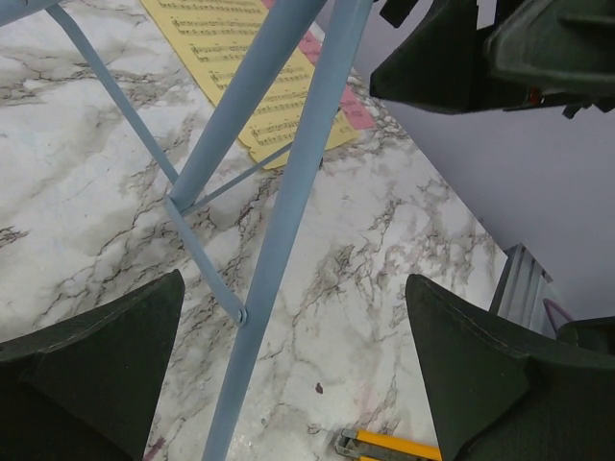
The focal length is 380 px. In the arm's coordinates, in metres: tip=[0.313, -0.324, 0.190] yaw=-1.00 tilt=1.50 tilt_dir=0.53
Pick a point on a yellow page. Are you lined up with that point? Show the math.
Yellow page: pixel (209, 33)
Where the gripper would land if it went straight down: (250, 315)
Offset right in the image ≈ -0.043 m
Offset up in the image ≈ 0.407 m
Image right, in the arm's axes = (cos(yaw), sin(yaw)) = (cos(-1.00), sin(-1.00)) = (0.540, -0.841)
Image up, in the arm's axes = (-sin(yaw), cos(yaw)) = (0.841, 0.540)
Move = offset right × image right + offset up × image up = -0.043 × (0.540, -0.841) + 0.407 × (0.841, 0.540) = (0.319, 0.256) m
New position = tip + move = (0.313, -0.324) + (0.319, 0.256) = (0.632, -0.068) m
Length of the move = √(0.319² + 0.256²) = 0.409 m
Lined up (within 0.02 m)? 0.409 ≥ 0.02, so no
